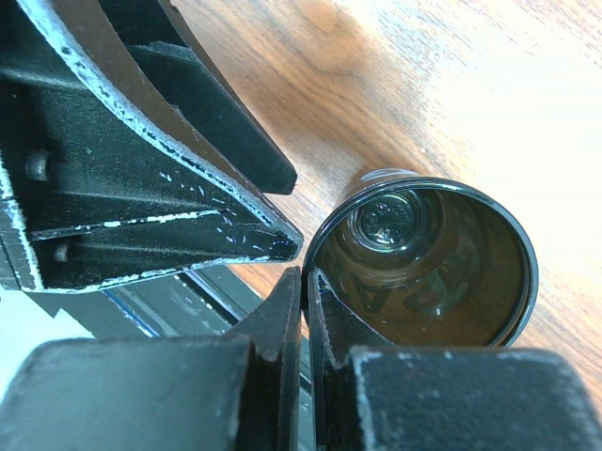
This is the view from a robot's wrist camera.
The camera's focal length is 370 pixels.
1. Quick one: depth of the spot at pixel (x=329, y=193) (centimeters)?
about 24.2cm
2. Find the depth of the spot at pixel (x=448, y=326). Use centimeters.
about 16.4cm
3. Let me know whether the spot at pixel (x=220, y=141) is farther from the camera than 9.2cm.
yes
4. Give the range difference of the spot at pixel (x=368, y=160) relative to the spot at pixel (x=33, y=60). Use centimeters.
about 16.2cm
5. how far away is the spot at pixel (x=17, y=67) from the camera in this shot
Use centimeters.
about 6.8cm
6. Determine the distance from the spot at pixel (x=448, y=326) to the spot at pixel (x=17, y=67). Use centimeters.
about 16.7cm
